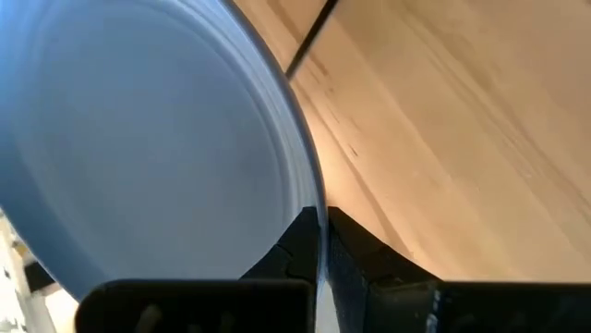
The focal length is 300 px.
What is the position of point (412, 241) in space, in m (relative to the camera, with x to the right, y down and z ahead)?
(0.123, 0.077, 0.318)

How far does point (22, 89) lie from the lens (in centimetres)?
15.3

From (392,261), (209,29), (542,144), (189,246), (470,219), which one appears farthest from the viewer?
(470,219)

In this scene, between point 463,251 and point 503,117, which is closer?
point 503,117

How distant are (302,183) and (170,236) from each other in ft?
0.298

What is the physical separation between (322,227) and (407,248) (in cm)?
26.8

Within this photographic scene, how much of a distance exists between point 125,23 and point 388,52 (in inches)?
8.89

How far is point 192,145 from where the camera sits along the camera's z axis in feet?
0.455

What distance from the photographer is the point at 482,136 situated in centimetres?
23.9

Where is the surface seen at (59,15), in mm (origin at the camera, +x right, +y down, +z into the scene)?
(-104, -67, 129)

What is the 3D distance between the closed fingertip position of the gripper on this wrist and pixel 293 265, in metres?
0.047

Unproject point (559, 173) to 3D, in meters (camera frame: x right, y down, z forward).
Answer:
(0.184, 0.003, 0.208)

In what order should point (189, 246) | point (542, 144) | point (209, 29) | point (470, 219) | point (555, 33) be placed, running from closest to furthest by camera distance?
point (209, 29), point (189, 246), point (555, 33), point (542, 144), point (470, 219)

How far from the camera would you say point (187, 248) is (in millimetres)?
159

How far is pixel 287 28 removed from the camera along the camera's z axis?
0.366 meters

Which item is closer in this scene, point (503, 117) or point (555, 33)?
point (555, 33)

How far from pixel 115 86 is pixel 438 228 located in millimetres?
286

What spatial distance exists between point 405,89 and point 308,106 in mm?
135

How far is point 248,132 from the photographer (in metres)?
0.123

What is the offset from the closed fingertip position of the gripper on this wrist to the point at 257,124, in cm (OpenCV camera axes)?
(-2.6, -3.7, 1.0)

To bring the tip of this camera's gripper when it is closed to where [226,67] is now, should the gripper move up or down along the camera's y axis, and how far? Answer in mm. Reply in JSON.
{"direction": "up", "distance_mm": 58}

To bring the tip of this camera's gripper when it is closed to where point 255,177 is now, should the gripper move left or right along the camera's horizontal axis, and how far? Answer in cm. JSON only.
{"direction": "left", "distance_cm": 2.8}

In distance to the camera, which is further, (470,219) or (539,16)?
(470,219)

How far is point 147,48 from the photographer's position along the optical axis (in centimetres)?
12.5

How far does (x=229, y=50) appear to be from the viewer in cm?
11.0

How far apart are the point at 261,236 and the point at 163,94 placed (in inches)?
3.05

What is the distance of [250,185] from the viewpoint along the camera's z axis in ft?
0.433
